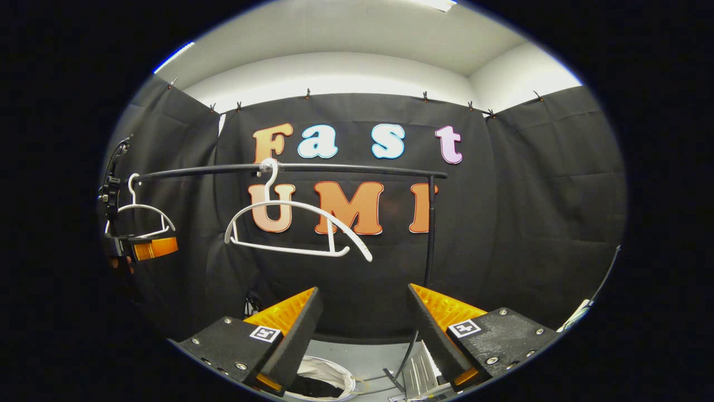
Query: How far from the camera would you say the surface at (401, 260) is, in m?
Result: 1.030
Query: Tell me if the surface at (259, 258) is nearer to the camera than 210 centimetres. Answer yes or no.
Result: yes
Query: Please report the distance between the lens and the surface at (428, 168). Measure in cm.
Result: 100.7
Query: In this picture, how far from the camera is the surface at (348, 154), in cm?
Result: 102.4
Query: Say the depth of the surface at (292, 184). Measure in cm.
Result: 100.8
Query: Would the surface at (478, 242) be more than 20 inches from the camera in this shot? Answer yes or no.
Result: yes
